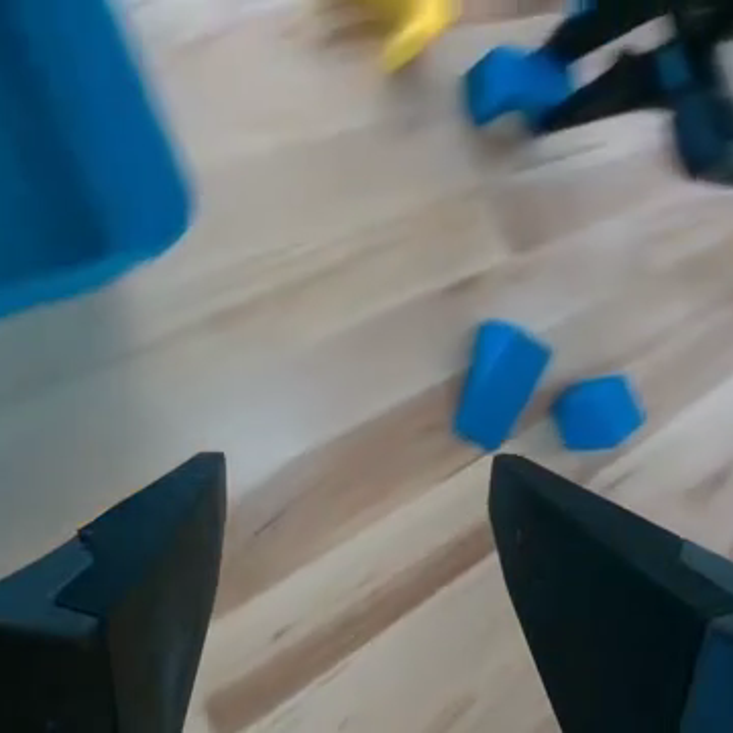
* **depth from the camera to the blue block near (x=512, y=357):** 331 millimeters
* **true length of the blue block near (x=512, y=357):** 61 millimeters
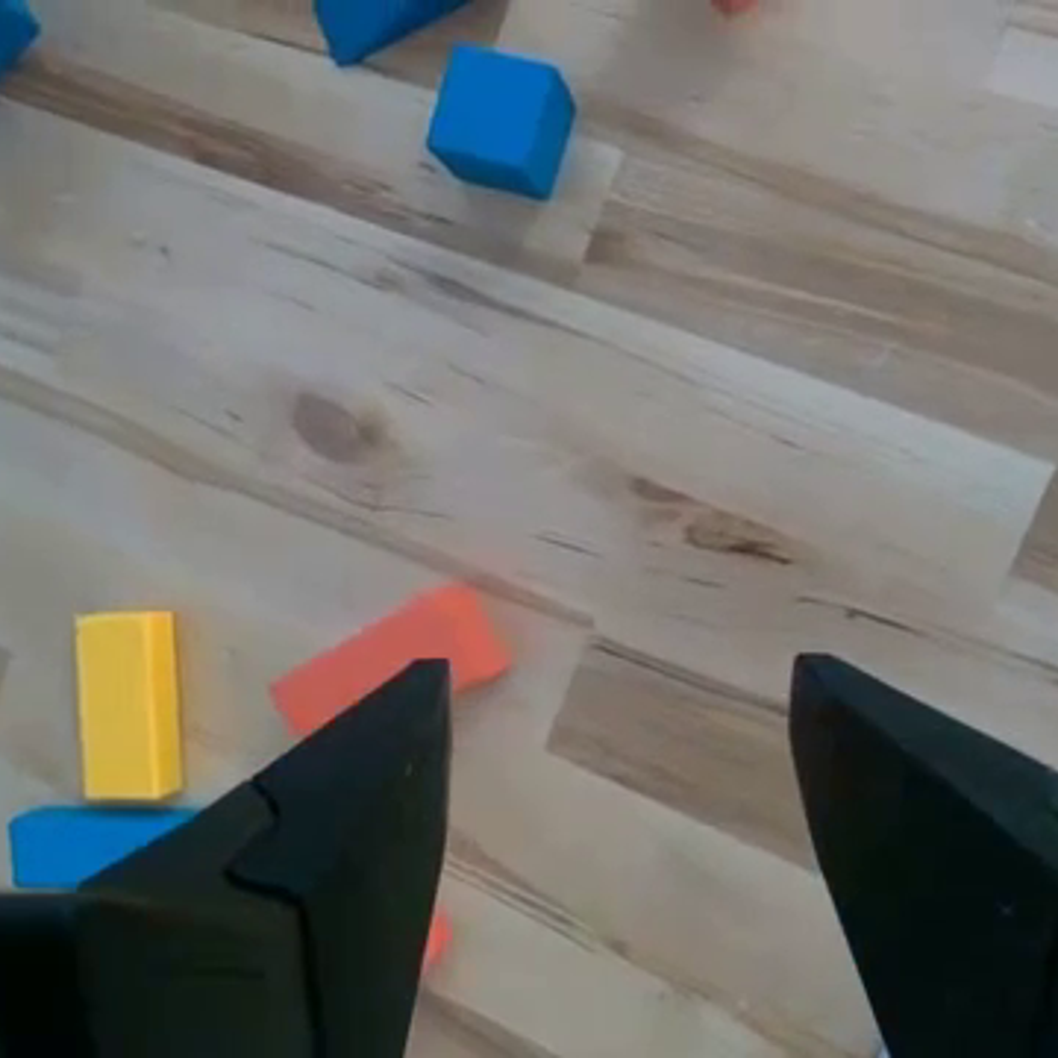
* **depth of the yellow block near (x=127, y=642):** 307 millimeters
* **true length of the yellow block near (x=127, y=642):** 61 millimeters
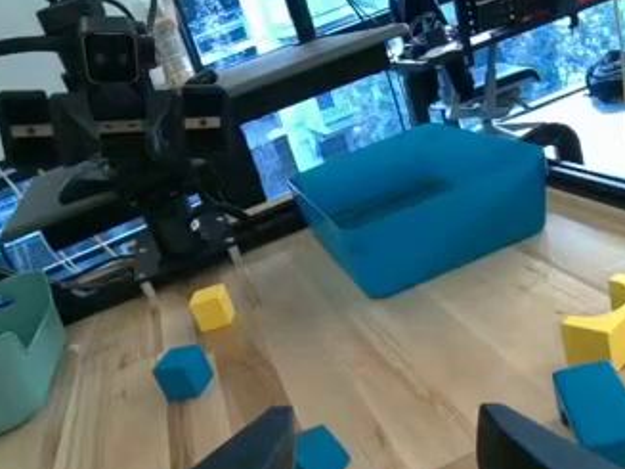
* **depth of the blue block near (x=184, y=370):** 459 millimeters
